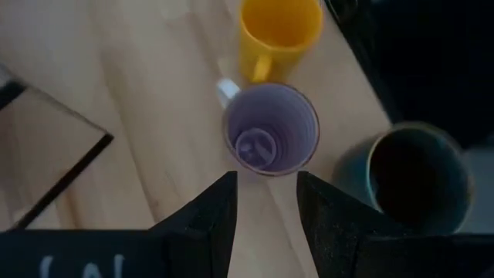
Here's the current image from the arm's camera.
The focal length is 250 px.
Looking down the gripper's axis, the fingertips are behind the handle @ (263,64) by 0.167 metres.
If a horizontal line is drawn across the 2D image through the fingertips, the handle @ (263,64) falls above it.
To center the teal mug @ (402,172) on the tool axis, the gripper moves 0.167 metres right and 0.077 metres down.
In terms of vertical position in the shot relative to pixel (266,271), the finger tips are further up.
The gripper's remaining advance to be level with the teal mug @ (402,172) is 0.162 metres.
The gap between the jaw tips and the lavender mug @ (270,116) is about 0.163 metres.
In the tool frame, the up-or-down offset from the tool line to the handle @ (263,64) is 0.042 metres up.
